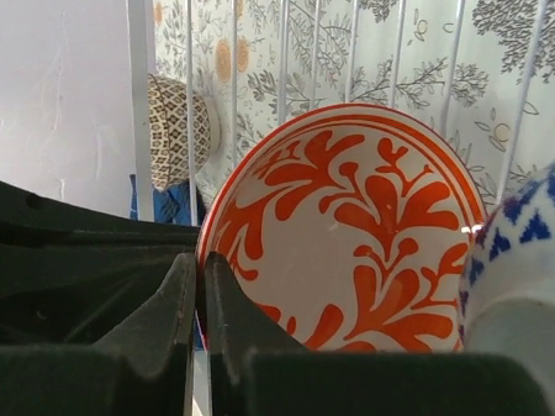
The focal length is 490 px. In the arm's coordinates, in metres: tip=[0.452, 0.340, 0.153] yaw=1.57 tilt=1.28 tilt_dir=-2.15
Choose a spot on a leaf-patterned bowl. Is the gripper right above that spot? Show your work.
Leaf-patterned bowl: at (339, 222)
Spot straight below the gripper: (461, 225)
Offset right in the image ≈ -0.029 m
Offset up in the image ≈ -0.005 m
Image right, in the arm's axes = (cos(yaw), sin(yaw)) = (cos(1.57), sin(1.57)) = (0.001, 1.000)
Image up, in the arm's axes = (-sin(yaw), cos(yaw)) = (-1.000, 0.001)
Move = offset right · image right + offset up · image up = -0.029 · (0.001, 1.000) + (-0.005) · (-1.000, 0.001) = (0.005, -0.029) m
Goal = tip + move = (0.452, 0.340) + (0.005, -0.029) = (0.457, 0.311) m
Distance to move = √(0.005² + (-0.029)²) = 0.029 m
Lined up (within 0.02 m)? 0.029 ≥ 0.02, so no
